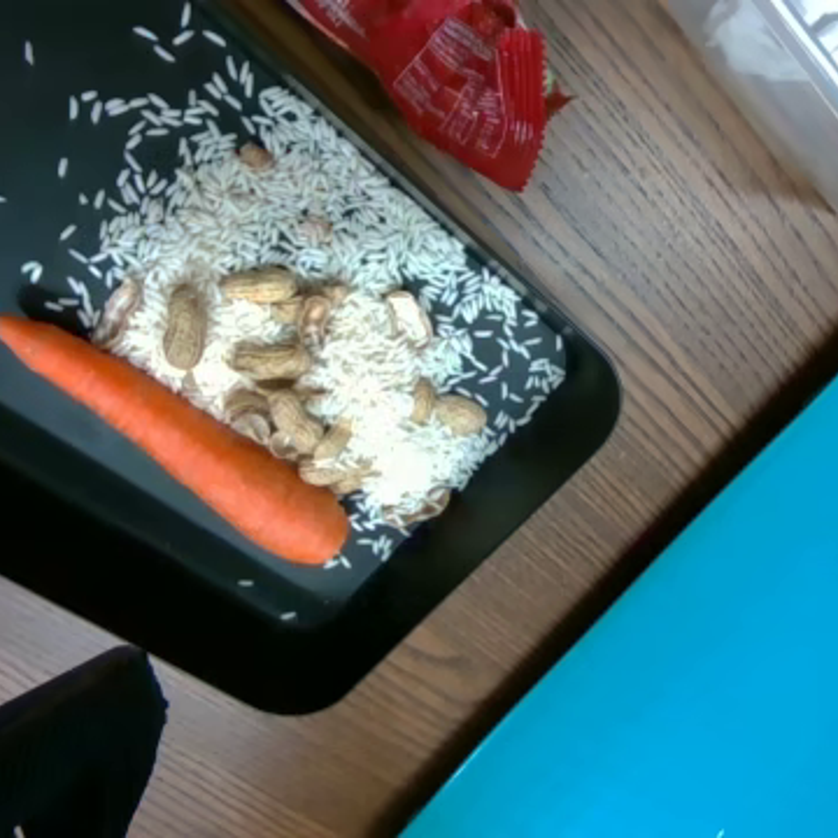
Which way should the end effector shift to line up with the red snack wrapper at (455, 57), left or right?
left
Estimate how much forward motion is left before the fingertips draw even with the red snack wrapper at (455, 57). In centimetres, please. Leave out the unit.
16.4
